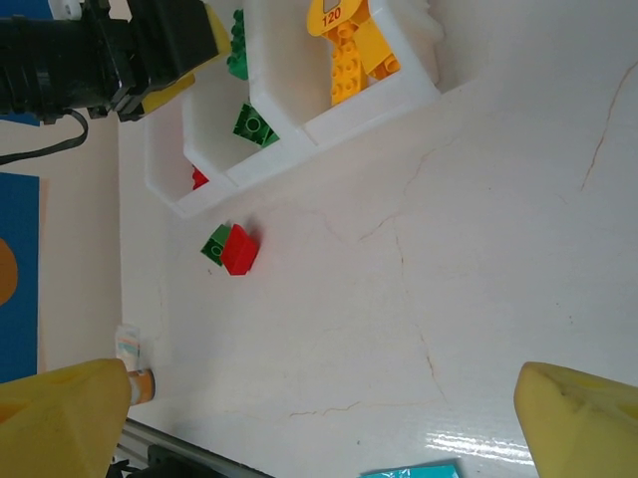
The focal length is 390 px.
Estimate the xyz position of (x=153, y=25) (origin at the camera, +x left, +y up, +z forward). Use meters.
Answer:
(0.108, 0.141, 0.256)

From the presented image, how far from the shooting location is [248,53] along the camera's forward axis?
310 millimetres

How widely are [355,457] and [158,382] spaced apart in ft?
1.395

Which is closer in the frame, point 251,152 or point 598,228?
point 598,228

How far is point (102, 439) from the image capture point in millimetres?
85

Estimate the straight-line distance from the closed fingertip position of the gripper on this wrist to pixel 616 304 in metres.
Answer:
0.182

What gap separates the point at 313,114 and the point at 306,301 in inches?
6.61

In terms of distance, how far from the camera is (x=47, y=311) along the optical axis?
0.735 m

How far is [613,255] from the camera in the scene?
0.650ft

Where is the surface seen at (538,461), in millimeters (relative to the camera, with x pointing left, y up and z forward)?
(-49, -50, 86)

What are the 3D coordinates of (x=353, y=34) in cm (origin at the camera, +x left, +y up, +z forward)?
(-2.8, 16.1, 30.5)

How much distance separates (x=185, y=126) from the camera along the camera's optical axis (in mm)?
392

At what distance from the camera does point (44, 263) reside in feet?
2.452

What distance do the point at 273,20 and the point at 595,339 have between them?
0.311m

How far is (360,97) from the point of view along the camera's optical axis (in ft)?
0.869

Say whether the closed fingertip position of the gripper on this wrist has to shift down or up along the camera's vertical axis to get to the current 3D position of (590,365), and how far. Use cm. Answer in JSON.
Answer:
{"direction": "down", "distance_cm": 3.3}

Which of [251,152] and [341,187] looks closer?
[341,187]

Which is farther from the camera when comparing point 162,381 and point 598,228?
point 162,381

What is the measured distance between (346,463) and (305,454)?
54mm

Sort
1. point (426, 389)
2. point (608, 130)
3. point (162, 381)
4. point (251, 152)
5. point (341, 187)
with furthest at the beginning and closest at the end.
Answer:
point (162, 381)
point (251, 152)
point (341, 187)
point (426, 389)
point (608, 130)

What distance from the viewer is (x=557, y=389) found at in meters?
0.079

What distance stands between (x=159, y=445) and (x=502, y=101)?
2.129ft

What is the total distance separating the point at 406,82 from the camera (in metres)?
0.242

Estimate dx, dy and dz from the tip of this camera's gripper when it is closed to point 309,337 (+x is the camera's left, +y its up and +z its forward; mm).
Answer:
(8, -57, 269)

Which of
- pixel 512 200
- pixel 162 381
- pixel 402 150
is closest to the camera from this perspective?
pixel 512 200

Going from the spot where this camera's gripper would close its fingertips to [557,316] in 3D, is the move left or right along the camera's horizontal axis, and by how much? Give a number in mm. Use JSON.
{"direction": "right", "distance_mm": 132}

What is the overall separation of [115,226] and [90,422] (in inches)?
34.03
